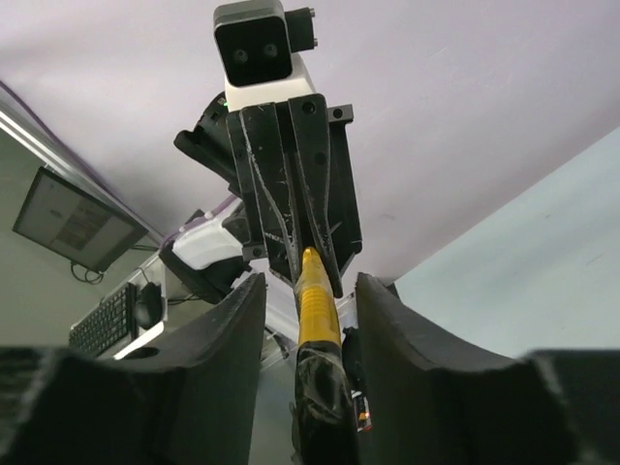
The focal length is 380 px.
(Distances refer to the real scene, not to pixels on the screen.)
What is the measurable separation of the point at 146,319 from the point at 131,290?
0.129m

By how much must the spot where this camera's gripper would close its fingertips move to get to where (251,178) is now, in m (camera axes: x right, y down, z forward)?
(-0.037, -0.051, 0.081)

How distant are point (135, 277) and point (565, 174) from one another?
37.38 inches

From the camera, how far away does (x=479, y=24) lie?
0.683 metres

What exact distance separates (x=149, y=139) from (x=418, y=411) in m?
0.845

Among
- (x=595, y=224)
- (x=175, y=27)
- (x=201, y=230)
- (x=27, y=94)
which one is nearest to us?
(x=201, y=230)

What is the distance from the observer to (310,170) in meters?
0.209

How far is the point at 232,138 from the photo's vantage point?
22.7cm

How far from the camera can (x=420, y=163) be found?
807 millimetres

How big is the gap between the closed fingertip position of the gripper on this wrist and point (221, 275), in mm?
407

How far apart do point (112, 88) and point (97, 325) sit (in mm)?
512

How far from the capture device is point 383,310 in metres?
0.098

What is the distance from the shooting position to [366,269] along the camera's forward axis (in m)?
0.936

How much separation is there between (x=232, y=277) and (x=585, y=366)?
0.537m

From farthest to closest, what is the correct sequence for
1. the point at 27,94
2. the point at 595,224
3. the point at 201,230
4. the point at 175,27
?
the point at 27,94
the point at 175,27
the point at 595,224
the point at 201,230

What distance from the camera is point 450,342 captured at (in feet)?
0.258

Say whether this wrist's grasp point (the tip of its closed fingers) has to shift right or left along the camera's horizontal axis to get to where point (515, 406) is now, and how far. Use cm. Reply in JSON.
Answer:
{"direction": "right", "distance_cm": 2.0}

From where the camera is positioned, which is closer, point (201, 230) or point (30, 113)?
point (201, 230)

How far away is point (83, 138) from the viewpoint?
2.581ft

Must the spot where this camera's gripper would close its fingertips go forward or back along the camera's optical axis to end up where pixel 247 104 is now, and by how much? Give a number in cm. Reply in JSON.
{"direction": "forward", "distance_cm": 9.3}

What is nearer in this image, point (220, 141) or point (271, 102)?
point (271, 102)

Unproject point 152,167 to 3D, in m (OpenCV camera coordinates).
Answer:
(-0.350, -0.147, 0.815)

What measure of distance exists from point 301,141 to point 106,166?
756 millimetres

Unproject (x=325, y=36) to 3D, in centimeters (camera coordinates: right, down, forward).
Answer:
(2.1, -36.6, 69.2)

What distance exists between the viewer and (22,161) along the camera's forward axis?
0.910 metres

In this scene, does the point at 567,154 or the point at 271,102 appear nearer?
the point at 271,102

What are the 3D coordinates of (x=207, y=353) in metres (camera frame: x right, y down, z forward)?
(-0.020, 0.022, 0.071)
